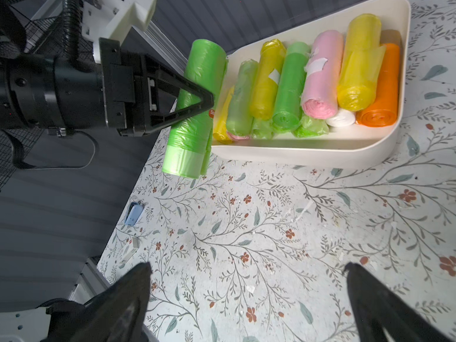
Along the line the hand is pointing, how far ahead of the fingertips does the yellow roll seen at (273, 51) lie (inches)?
Still 14.3 inches.
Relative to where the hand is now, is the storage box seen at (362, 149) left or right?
Should be right.
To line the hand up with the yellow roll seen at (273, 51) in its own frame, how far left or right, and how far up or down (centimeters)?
The gripper should go 4.1 centimeters right and 9.5 centimeters up.
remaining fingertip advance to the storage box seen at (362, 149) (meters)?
Looks like 0.149 meters.
